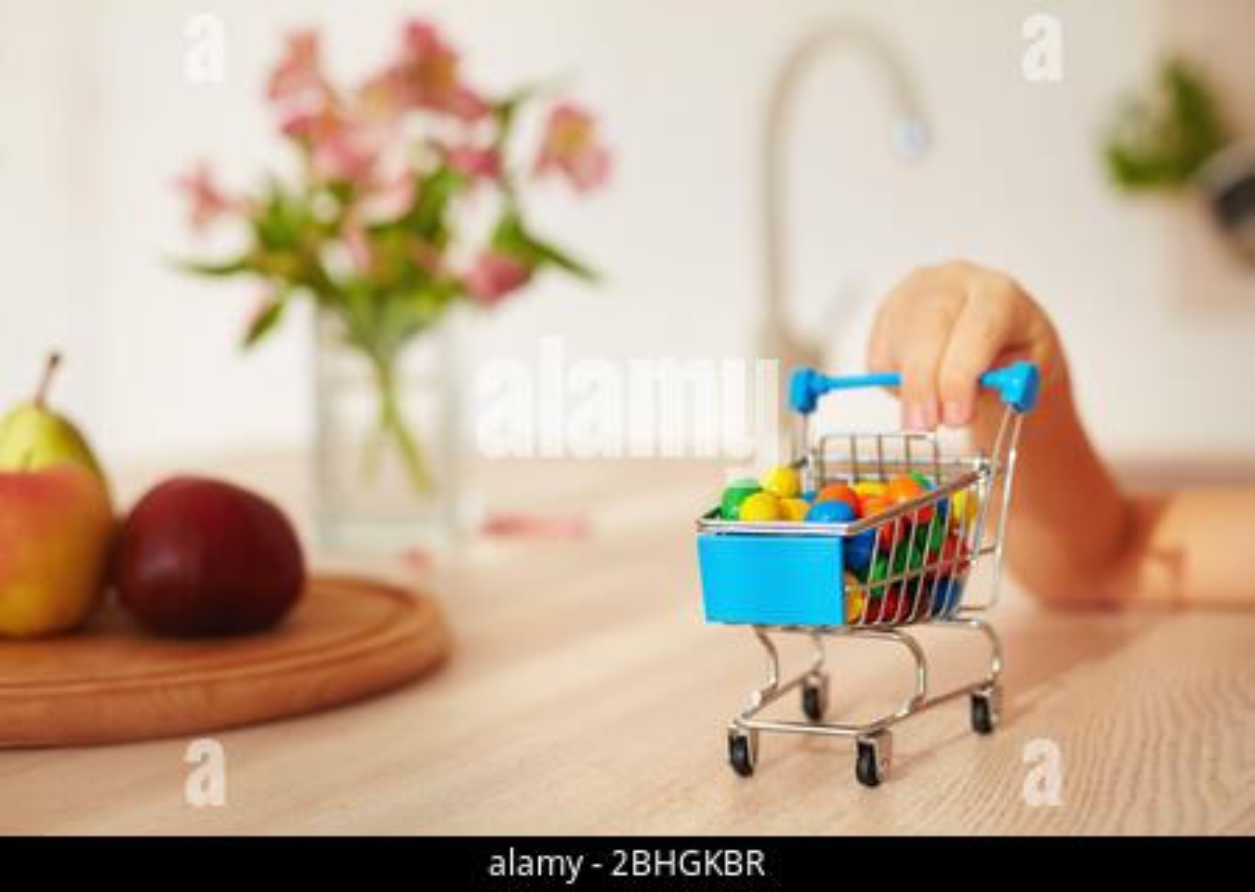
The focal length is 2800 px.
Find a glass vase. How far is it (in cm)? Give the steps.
Pixel: (389, 441)
Endpoints: (386, 553), (411, 338)
Apparent size = √((411 - 386)² + (553 - 338)²) = 216 px
True size ≈ 11.8 cm
Distance from the camera = focal length · true size / apparent size = 2800 · 11.8 / 216 = 153.0 cm
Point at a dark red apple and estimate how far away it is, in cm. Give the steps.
Pixel: (207, 561)
Endpoints: (118, 550), (302, 570)
Apparent size = √((302 - 118)² + (570 - 550)²) = 185 px
True size ≈ 7.6 cm
Distance from the camera = focal length · true size / apparent size = 2800 · 7.6 / 185 = 115.0 cm
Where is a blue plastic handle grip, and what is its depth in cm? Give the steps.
Pixel: (997, 380)
Endpoints: (790, 386), (1038, 383)
Apparent size = √((1038 - 790)² + (386 - 383)²) = 248 px
True size ≈ 9.1 cm
Distance from the camera = focal length · true size / apparent size = 2800 · 9.1 / 248 = 102.7 cm
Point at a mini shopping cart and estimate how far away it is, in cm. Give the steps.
Pixel: (877, 542)
Endpoints: (737, 770), (1016, 363)
Apparent size = √((1016 - 737)² + (770 - 363)²) = 493 px
True size ≈ 17.4 cm
Distance from the camera = focal length · true size / apparent size = 2800 · 17.4 / 493 = 98.8 cm
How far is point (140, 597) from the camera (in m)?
1.154
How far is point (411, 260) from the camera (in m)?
1.498
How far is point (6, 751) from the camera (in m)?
1.058
